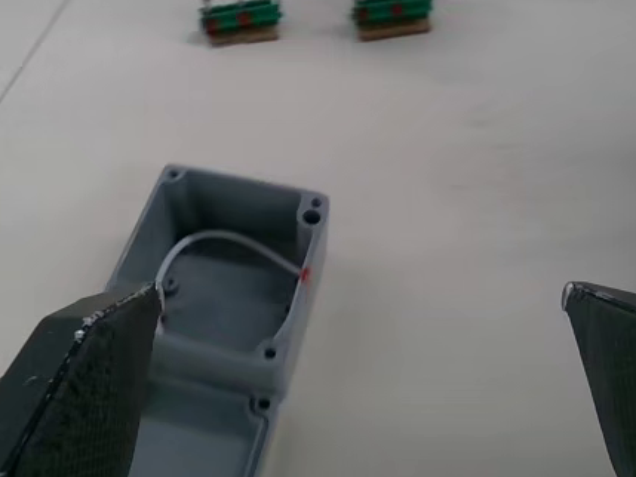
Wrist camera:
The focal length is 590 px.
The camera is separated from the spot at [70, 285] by 25 cm.
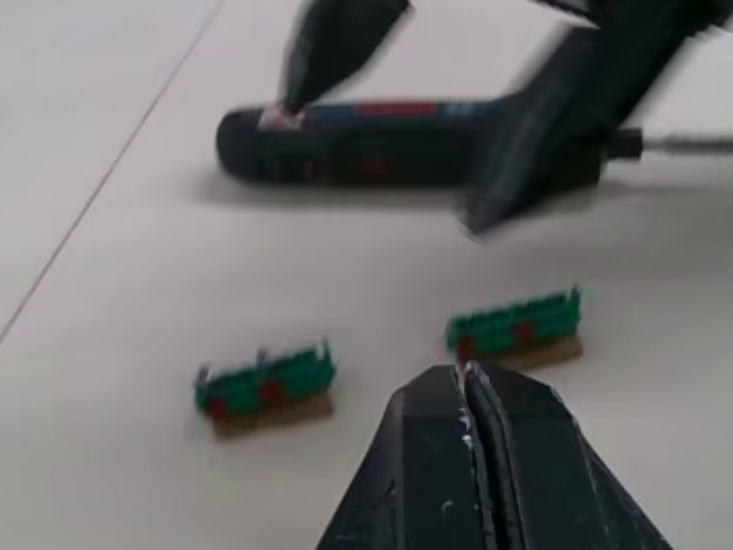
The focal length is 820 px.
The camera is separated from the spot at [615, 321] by 28 cm.
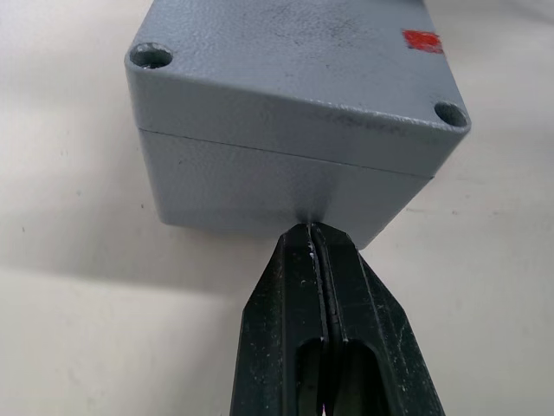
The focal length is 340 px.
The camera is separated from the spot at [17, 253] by 9 cm.
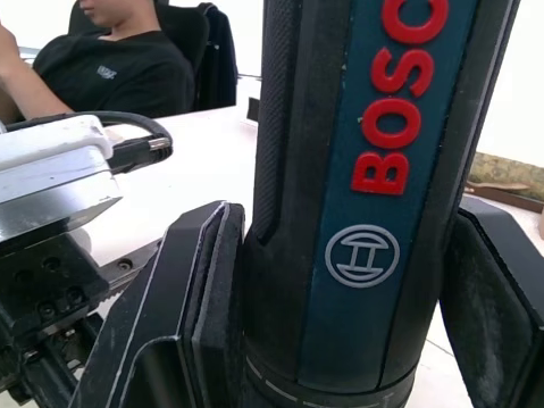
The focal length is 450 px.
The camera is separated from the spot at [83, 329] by 16 cm.
